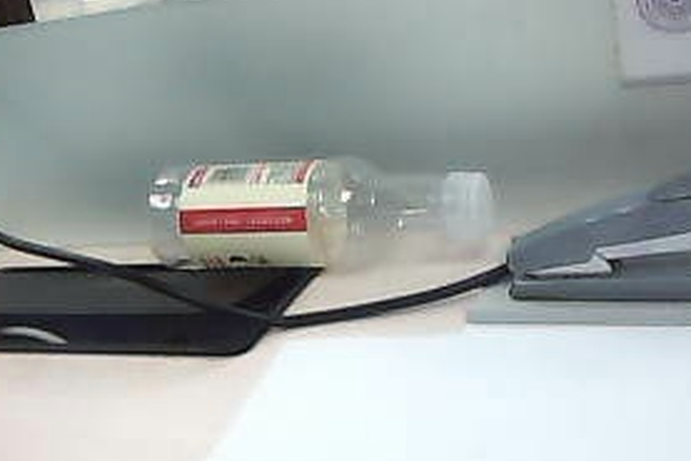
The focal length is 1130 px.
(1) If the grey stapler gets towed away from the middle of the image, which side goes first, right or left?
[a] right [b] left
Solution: a
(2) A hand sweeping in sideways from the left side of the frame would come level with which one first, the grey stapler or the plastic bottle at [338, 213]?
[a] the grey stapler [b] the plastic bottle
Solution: b
